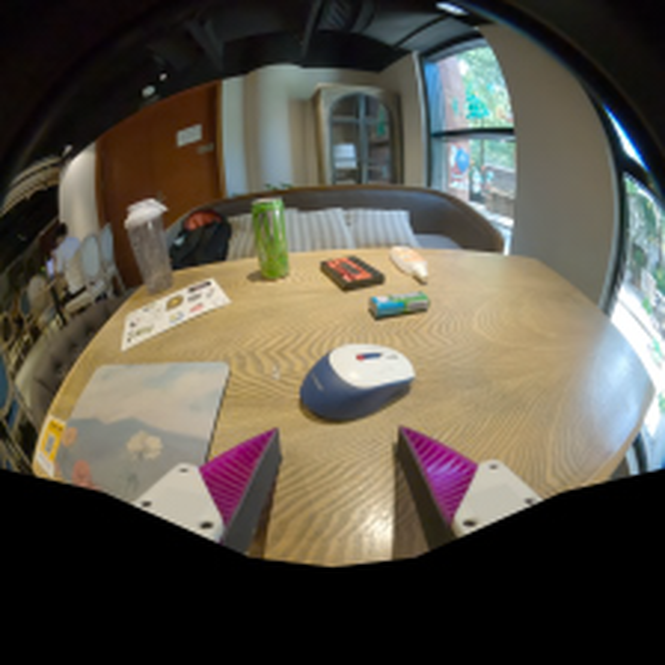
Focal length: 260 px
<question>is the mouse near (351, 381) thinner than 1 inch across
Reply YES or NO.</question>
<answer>NO</answer>
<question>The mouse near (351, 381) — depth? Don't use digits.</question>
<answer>Nine inches</answer>
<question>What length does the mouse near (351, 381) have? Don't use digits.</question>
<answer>Four inches</answer>
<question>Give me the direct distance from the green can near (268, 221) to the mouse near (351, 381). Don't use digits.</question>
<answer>Thirteen inches</answer>
